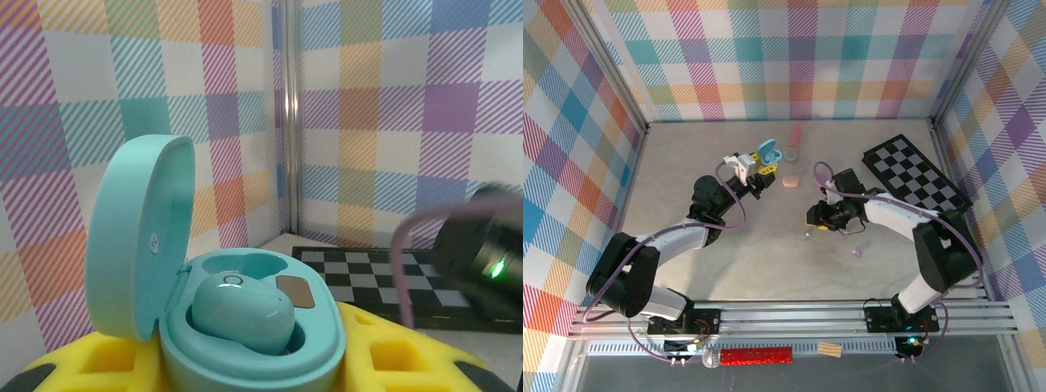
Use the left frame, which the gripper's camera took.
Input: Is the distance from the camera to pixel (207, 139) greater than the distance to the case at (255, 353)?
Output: Yes.
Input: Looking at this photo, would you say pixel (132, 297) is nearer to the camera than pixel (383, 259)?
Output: Yes.
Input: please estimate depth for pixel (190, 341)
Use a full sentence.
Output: Pixel (190, 341) lies at roughly 6.0 centimetres from the camera.
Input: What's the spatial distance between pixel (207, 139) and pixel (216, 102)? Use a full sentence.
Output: Pixel (216, 102) lies at a distance from pixel (207, 139) of about 7.6 centimetres.
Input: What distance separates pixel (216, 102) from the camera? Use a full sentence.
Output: As far as I can tell, pixel (216, 102) is 66.0 centimetres from the camera.
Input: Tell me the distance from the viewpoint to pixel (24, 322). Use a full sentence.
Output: Pixel (24, 322) has a depth from the camera of 43.7 centimetres.
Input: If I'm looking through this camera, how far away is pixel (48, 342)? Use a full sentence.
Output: From where the picture was taken, pixel (48, 342) is about 46.4 centimetres away.
